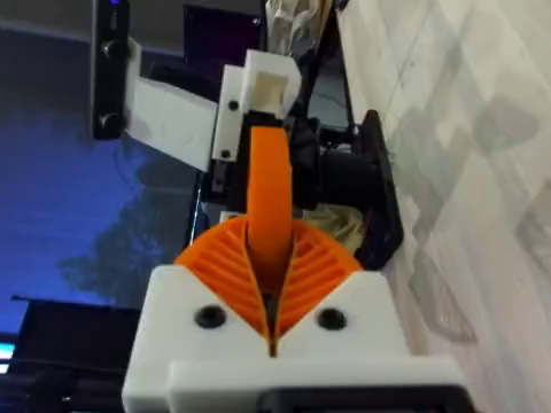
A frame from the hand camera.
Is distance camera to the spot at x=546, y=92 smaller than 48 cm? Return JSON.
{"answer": true}
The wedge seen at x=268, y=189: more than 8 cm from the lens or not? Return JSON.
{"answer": true}
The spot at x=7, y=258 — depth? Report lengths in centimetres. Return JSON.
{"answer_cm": 226.0}
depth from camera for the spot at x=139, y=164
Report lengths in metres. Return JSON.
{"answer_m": 2.715}
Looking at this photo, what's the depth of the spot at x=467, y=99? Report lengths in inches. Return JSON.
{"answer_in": 13.3}
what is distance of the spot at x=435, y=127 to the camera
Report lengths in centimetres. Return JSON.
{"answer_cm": 38.5}
